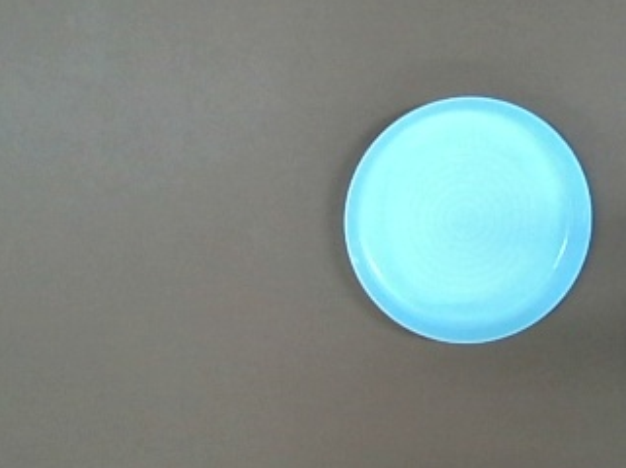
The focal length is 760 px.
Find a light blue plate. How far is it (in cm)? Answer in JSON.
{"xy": [469, 201], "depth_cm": 58.1}
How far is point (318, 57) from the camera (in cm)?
57.0
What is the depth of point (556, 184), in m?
0.576
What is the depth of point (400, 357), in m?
0.599
